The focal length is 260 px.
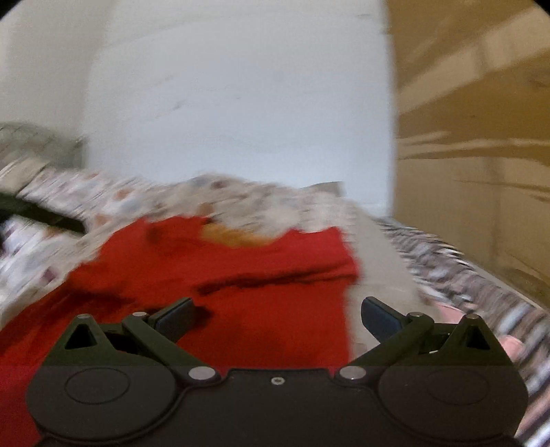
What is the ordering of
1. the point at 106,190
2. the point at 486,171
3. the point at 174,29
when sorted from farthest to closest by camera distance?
the point at 174,29
the point at 106,190
the point at 486,171

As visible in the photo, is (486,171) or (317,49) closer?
(486,171)

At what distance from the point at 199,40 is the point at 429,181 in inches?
66.16

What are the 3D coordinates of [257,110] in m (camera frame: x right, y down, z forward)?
(-0.126, -0.773, 1.436)

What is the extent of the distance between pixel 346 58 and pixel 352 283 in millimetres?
1586

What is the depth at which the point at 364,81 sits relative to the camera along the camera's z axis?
133.5cm

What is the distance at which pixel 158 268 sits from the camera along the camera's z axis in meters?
0.33

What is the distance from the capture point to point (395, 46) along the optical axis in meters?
1.12

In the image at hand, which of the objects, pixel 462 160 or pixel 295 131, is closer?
pixel 462 160

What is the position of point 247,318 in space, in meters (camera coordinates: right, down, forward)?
(-0.025, 0.067, 0.204)

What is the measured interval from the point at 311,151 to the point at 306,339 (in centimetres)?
143.1

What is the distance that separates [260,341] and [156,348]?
12.1cm

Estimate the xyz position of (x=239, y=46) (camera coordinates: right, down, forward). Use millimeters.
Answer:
(-253, -1246, 1336)

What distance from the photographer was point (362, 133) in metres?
1.42

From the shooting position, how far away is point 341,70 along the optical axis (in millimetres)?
1332

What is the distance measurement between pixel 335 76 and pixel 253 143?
0.68m

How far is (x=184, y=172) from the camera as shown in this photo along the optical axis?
155.2 cm

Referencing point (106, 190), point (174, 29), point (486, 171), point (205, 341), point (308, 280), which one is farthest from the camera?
point (174, 29)

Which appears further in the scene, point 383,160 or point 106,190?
point 383,160

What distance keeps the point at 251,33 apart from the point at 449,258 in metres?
1.72

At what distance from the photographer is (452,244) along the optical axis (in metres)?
0.80

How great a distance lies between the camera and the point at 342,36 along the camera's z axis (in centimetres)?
126.7

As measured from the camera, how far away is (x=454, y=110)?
706 mm
